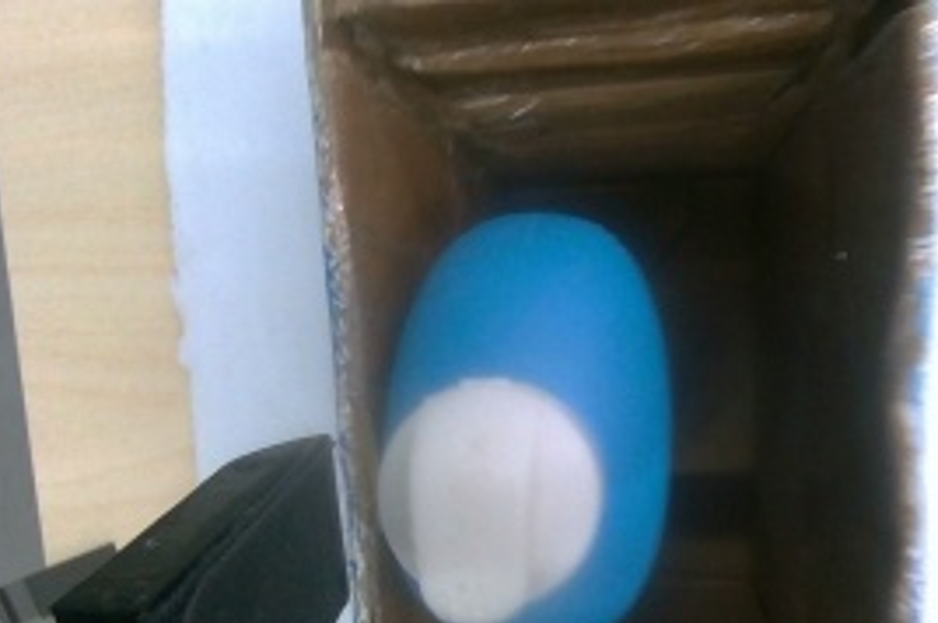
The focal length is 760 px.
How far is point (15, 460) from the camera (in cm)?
93.0
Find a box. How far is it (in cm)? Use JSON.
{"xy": [712, 124], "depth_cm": 20.8}
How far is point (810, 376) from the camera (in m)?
0.192
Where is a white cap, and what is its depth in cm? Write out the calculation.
Position in the image: (488, 470)
Edges: (431, 400), (551, 589)
Size in pixels = sqrt((551 - 431)^2 + (589 - 400)^2) = 224 px
Physical size ≈ 3.1 cm
Depth = focal length * physical size / size in pixels = 760 * 3.1 / 224 = 10.5 cm
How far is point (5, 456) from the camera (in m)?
0.931
